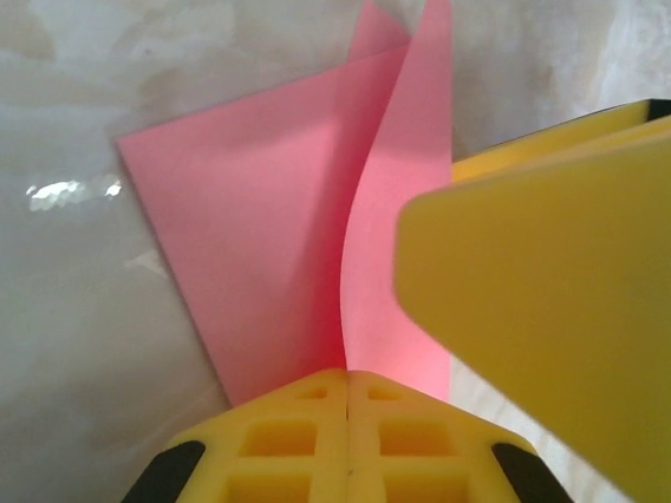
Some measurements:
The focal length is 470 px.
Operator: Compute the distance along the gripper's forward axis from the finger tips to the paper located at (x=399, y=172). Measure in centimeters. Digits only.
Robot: 3.4
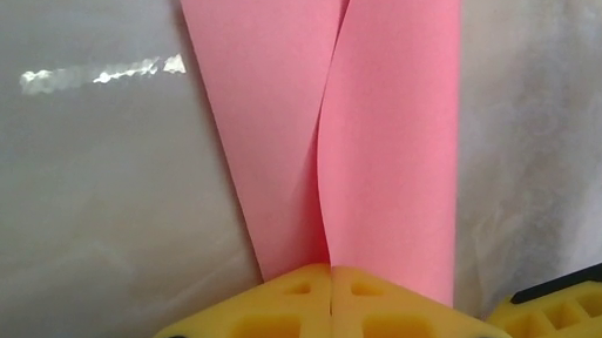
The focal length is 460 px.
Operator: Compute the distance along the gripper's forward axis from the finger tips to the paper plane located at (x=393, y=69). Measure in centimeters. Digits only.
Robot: 2.1
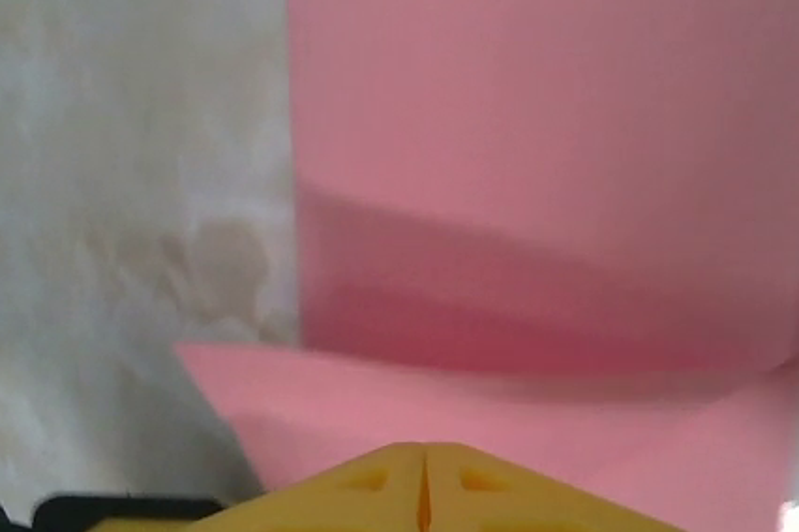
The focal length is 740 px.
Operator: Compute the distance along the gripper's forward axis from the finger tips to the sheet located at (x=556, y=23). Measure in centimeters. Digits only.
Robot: 4.3
